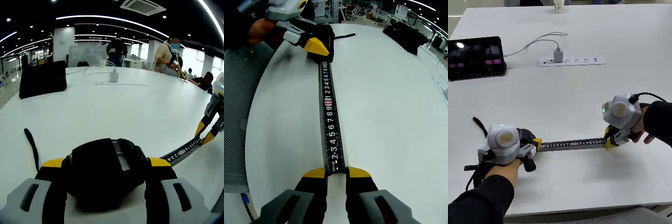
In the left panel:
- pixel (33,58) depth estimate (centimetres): 374
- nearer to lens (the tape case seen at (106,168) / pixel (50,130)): tape case seen at (106,168)
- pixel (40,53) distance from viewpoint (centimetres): 374
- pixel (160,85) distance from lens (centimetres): 58
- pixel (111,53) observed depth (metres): 2.39
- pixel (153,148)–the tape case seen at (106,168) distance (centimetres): 15
